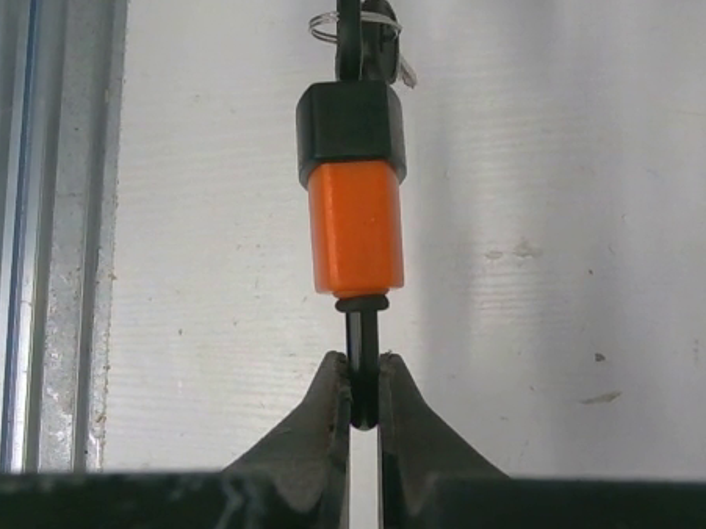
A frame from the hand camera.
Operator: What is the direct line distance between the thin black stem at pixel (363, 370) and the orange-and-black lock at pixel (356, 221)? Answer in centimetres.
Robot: 3.1 centimetres
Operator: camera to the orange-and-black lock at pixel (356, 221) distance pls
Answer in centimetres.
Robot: 12.0 centimetres
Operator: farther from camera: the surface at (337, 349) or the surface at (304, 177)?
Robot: the surface at (337, 349)
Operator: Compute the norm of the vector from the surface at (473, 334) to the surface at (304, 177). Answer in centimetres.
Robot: 15.3 centimetres
